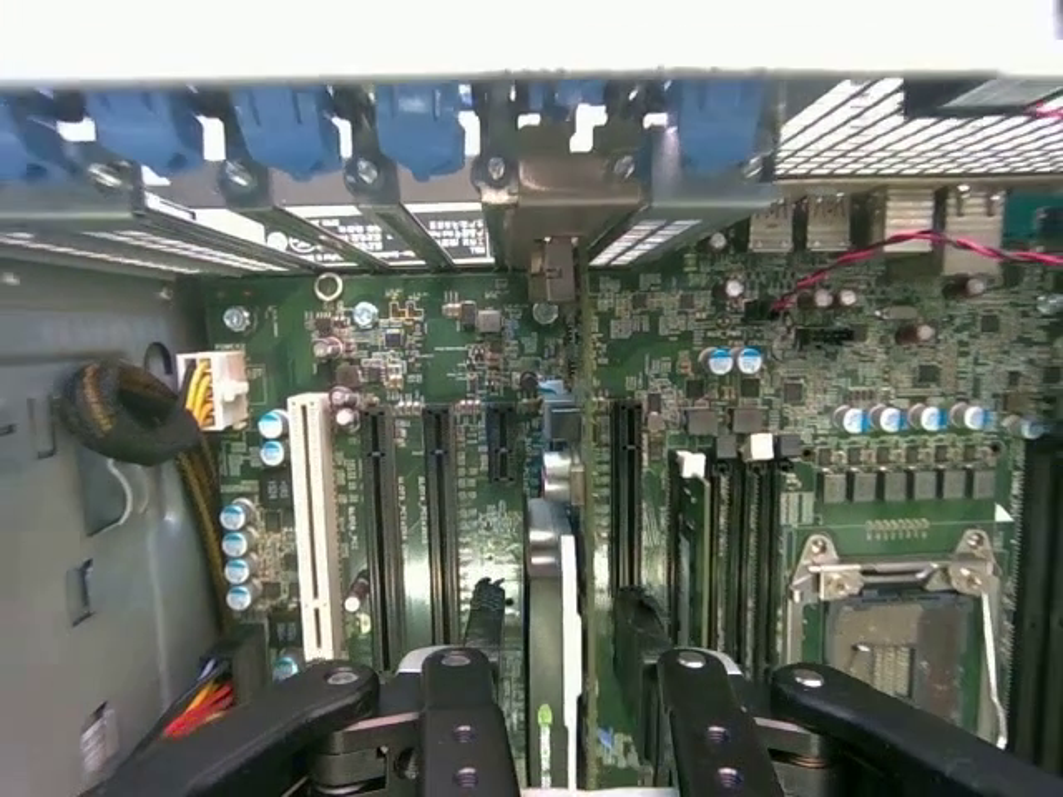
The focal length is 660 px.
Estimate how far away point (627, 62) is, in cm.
6.4
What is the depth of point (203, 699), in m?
0.191
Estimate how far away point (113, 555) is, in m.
0.173
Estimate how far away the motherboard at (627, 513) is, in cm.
22.4
